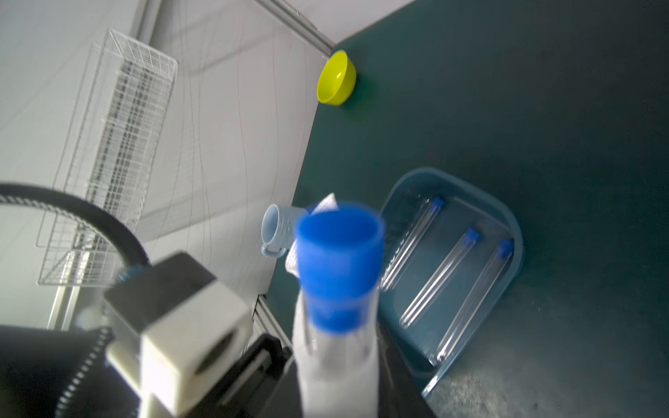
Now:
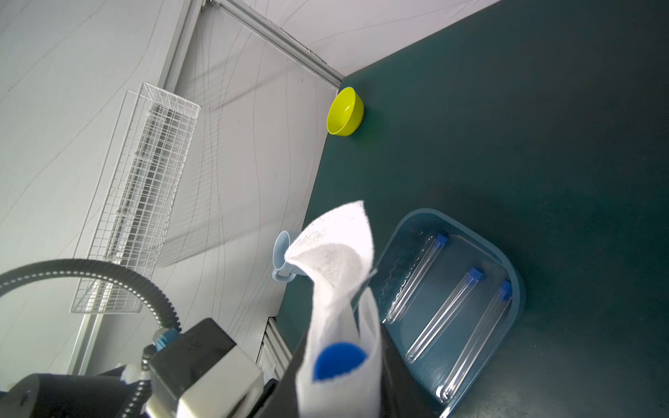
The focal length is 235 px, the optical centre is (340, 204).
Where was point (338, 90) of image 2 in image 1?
[328, 57]
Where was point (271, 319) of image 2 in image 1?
[261, 296]
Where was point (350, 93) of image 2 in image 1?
[342, 58]
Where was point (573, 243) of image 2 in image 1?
[575, 197]
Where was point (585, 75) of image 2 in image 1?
[592, 21]
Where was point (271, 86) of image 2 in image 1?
[257, 50]
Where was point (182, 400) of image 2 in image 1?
[145, 336]
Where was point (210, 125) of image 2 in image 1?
[191, 90]
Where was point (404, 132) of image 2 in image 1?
[398, 97]
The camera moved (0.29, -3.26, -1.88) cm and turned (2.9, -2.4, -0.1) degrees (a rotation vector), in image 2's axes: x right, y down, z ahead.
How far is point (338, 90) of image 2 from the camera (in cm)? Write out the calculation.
In image 1: (328, 57)
Lens distortion: small, but non-square pixels can throw off triangulation
Depth by eye ≈ 73.6 cm
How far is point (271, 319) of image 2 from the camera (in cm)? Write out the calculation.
In image 1: (261, 296)
Lens distortion: small, but non-square pixels can throw off triangulation
Depth by eye ≈ 70.1 cm
